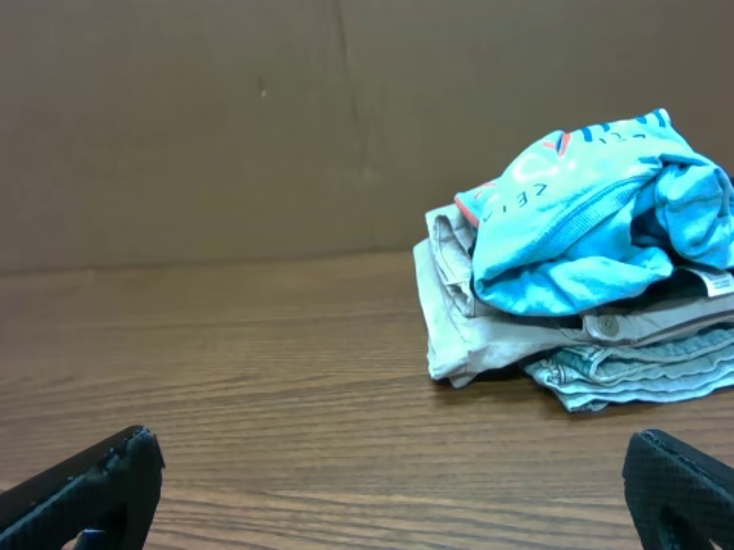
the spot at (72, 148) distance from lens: 65 centimetres
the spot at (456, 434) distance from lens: 34 centimetres
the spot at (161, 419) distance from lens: 41 centimetres
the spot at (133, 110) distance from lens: 60 centimetres
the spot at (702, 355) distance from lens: 34 centimetres
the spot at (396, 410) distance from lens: 37 centimetres
